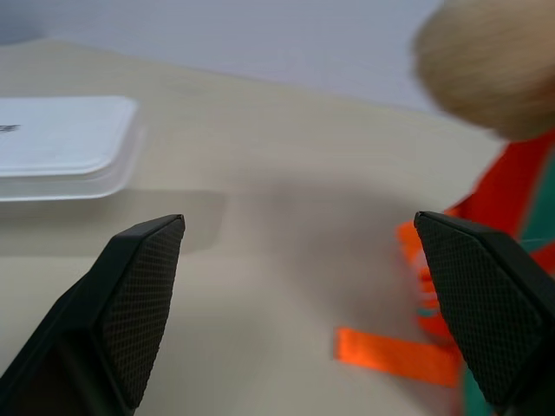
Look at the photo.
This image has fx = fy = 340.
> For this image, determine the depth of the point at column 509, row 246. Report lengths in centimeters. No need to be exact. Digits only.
7
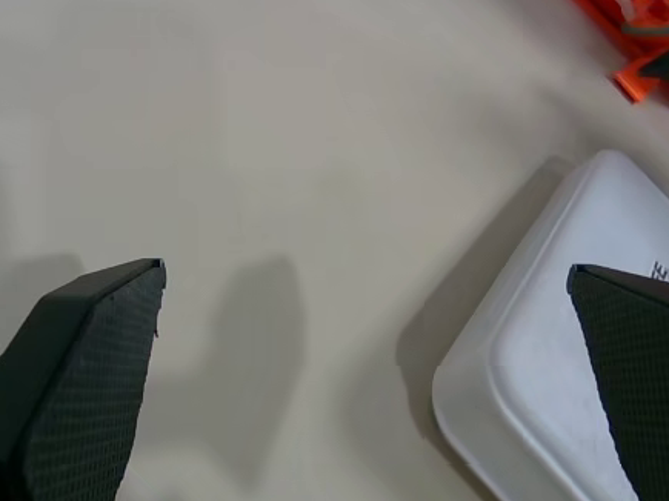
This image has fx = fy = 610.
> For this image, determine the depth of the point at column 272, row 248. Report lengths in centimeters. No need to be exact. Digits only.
17
